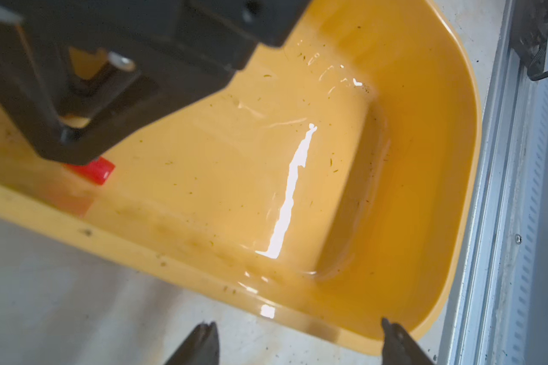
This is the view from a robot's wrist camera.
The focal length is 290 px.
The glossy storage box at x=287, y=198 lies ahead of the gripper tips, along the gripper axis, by seventy-six millimetres.
